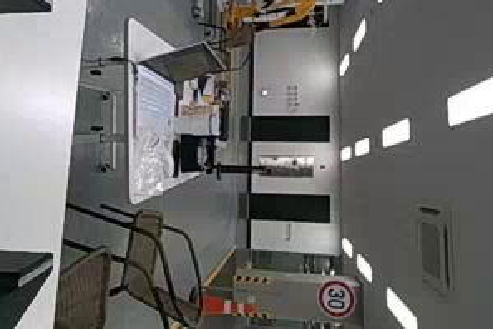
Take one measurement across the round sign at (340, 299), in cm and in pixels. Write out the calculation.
Physical size ≈ 42.4 cm
Edges: (319, 299), (354, 299)
Size in pixels = 354 - 319 = 35 px
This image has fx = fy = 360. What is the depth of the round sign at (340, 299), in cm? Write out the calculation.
Depth = focal length × physical size / size in pixels = 360 × 42.4 / 35 = 436.1 cm
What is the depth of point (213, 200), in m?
6.49
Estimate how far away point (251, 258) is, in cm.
1004.5
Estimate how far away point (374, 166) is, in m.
6.38
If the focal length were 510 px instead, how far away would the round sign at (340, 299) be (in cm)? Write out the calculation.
Depth = focal length × physical size / size in pixels = 510 × 42.4 / 35 = 617.8 cm
